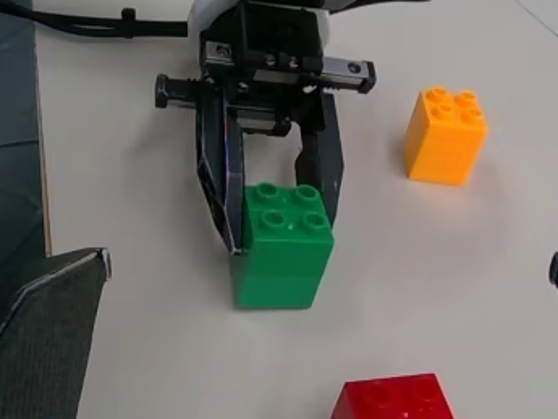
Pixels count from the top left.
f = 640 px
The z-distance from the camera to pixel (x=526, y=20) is 20.3 inches.
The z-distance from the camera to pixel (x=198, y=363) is 9.2 inches.
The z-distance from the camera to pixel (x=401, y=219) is 12.2 inches.
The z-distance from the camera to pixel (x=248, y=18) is 10.6 inches.
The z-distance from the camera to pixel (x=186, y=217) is 11.3 inches.
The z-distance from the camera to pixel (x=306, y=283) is 9.8 inches.
